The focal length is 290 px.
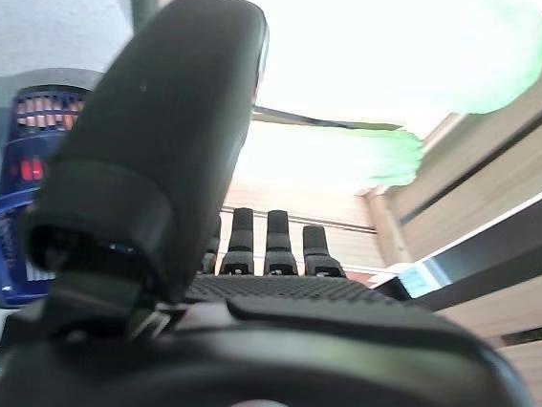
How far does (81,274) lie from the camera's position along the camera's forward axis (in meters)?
0.05

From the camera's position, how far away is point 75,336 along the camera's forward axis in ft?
0.16

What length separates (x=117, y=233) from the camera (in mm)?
46

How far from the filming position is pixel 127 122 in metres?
0.05

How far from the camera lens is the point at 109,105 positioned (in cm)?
5.4

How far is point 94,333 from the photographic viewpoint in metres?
0.05

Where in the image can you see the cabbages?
(373, 156)

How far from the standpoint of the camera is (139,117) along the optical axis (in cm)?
5.4
